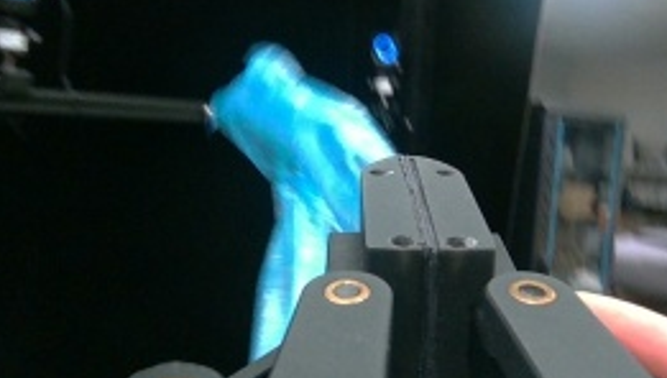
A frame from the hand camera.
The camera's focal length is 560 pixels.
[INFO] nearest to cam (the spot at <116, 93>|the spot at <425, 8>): the spot at <116, 93>
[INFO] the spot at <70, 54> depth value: 1.07 m
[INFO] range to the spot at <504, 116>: 1.43 m
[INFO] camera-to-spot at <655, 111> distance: 4.30 m
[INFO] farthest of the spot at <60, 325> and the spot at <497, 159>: the spot at <497, 159>
